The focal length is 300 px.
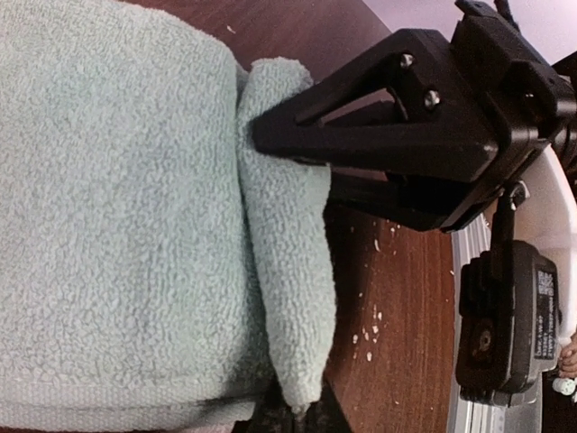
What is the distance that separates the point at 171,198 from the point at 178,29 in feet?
0.234

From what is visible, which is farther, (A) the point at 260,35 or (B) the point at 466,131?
(A) the point at 260,35

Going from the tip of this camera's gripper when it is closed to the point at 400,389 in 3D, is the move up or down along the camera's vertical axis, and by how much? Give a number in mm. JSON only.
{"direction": "down", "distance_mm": 35}

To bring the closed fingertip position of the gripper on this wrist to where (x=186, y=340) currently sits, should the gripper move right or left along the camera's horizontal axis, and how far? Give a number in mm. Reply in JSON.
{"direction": "left", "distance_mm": 31}

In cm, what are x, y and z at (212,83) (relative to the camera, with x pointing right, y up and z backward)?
(-3.1, 5.2, -10.1)

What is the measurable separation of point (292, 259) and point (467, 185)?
0.233ft

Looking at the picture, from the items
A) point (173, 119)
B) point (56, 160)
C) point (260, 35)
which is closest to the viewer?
point (56, 160)

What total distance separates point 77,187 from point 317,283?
7.1 centimetres

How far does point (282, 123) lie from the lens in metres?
0.101

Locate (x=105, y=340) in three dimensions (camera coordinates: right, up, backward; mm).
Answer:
(-46, -28, -60)

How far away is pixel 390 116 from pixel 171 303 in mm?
123

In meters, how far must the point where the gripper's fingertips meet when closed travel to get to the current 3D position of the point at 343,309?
0.046

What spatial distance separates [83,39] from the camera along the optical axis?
2.91 inches

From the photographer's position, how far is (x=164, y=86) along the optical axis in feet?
0.292

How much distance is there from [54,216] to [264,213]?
0.060 meters

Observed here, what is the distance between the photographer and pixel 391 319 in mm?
153

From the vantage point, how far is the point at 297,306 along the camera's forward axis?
0.079 metres

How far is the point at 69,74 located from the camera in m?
0.070

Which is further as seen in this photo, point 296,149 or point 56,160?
point 296,149

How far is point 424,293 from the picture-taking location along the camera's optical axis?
18.7cm

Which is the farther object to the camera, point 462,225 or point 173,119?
point 462,225

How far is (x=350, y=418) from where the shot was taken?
0.366ft

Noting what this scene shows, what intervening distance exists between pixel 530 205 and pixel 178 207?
125 mm

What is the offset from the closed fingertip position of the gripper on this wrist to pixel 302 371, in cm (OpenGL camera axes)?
(0.0, 1.5, 2.1)

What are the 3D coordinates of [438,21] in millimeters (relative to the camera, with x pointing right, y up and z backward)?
(257, 369, -423)

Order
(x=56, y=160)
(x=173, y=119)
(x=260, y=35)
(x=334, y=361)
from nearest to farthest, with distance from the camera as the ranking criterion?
(x=56, y=160) < (x=173, y=119) < (x=334, y=361) < (x=260, y=35)

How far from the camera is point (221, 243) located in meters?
0.089
